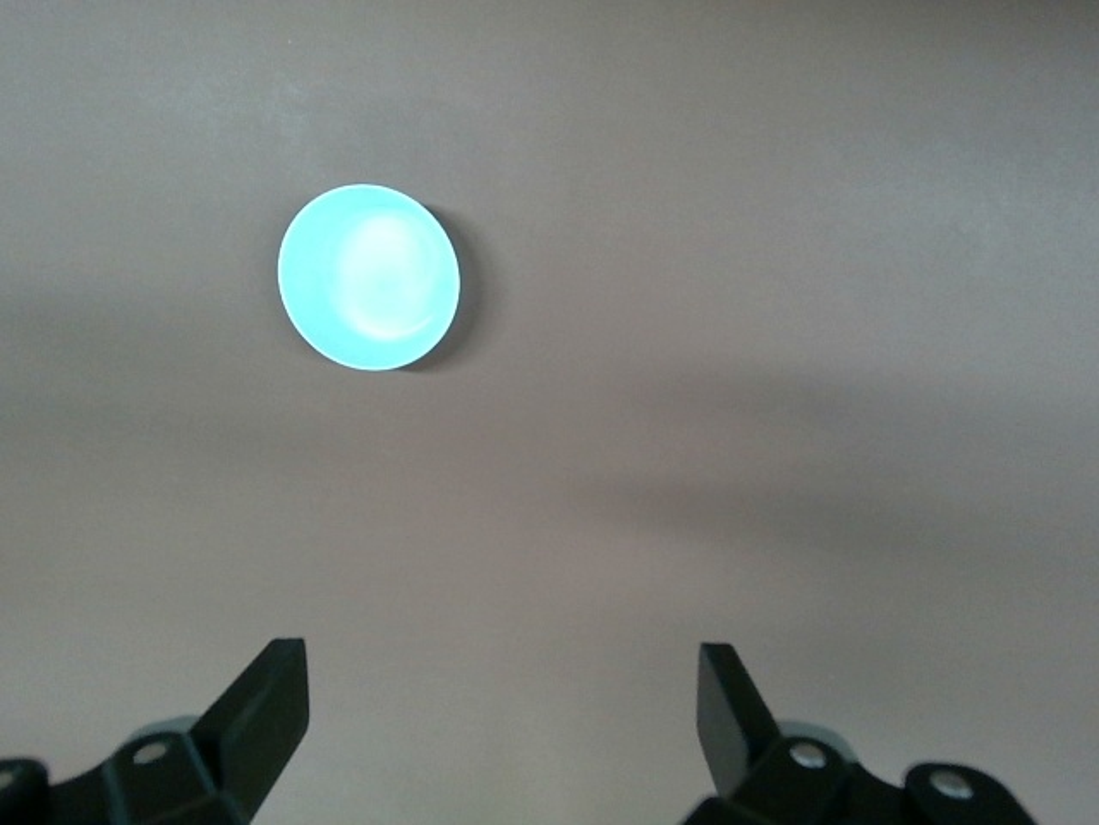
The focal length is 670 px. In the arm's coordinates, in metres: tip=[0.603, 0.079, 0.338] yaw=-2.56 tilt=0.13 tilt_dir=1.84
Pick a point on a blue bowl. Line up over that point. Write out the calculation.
Blue bowl: pixel (370, 275)
Where the gripper would land: (552, 388)
Error right in the image ≈ -0.127 m
Error up in the image ≈ 0.084 m
Image right, in the arm's axes = (cos(yaw), sin(yaw)) = (cos(-2.56), sin(-2.56)) = (-0.836, -0.549)
Image up, in the arm's axes = (-sin(yaw), cos(yaw)) = (0.549, -0.836)
Move = error right × image right + error up × image up = -0.127 × (-0.836, -0.549) + 0.084 × (0.549, -0.836) = (0.152, -0.001) m
Target = tip + move = (0.603, 0.079) + (0.152, -0.001) = (0.755, 0.078) m
Length of the move = √(0.152² + (-0.001)²) = 0.152 m
Lined up already (within 0.02 m)? 0.152 ≥ 0.02, so no
